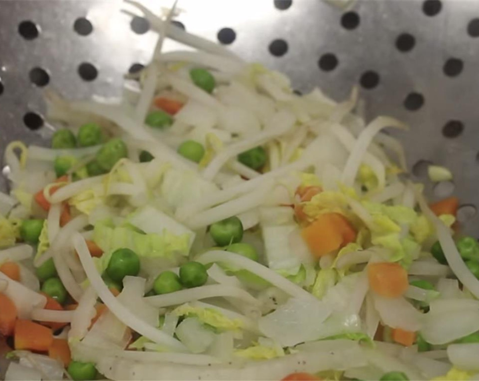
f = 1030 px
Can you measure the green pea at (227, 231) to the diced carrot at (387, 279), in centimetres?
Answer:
Roughly 4.3 cm.
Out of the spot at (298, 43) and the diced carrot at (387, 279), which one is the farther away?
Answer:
The spot at (298, 43).
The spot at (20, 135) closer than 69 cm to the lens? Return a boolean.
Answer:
True
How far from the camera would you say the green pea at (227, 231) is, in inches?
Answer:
Roughly 10.5 in.
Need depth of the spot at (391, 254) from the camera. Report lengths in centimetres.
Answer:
Roughly 26.3 cm.
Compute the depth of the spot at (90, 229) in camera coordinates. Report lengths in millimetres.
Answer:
Roughly 275 mm.
